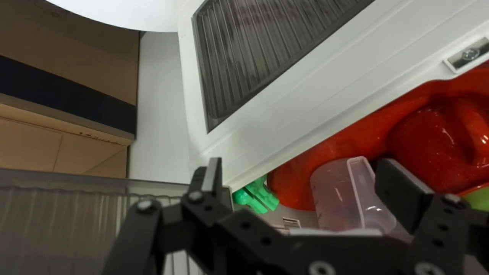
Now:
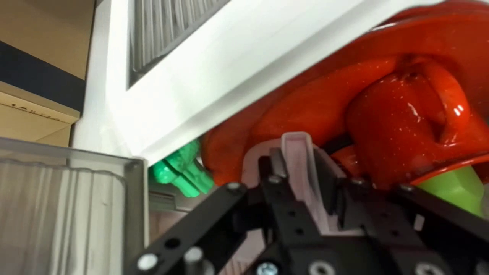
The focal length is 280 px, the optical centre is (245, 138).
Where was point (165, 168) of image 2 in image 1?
[245, 193]
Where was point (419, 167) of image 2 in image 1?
[456, 184]
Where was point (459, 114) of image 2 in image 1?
[485, 142]
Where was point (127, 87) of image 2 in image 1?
[207, 131]
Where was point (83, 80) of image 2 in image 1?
[135, 106]
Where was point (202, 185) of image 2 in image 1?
[270, 204]
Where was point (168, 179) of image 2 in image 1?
[246, 201]
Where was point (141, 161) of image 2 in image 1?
[227, 189]
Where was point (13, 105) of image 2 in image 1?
[81, 133]
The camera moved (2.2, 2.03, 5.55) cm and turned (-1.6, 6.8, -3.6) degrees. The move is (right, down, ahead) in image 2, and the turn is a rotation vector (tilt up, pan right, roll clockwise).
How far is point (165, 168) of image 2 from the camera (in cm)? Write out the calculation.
In image 1: (245, 193)
Lens distortion: small
With the camera's turn undone = (245, 193) rotated by (1.6, -6.8, 3.6) degrees = (208, 184)
Shift in x = 208 - 165 = 43 px
Pixels from centre = 208 - 245 = -37 px
Depth = (focal length * move right - pixels from centre * move ahead) / shift = (280 * 2.2 - (-37) * 5.55) / 43 = (616 - (-205.35)) / 43 = 821.35 / 43 = 19.1 cm
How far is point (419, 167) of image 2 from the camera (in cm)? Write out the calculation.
In image 1: (456, 184)
Lens distortion: small
With the camera's turn undone = (456, 184) rotated by (1.6, -6.8, 3.6) degrees = (404, 184)
Shift in y = 184 - 167 = 17 px
Pixels from centre = 184 - 138 = 46 px
Depth = (focal length * move down - pixels from centre * move ahead) / shift = (280 * 2.03 - 46 * 5.55) / 17 = (568.4 - 255.3) / 17 = 313.1 / 17 = 18.4 cm
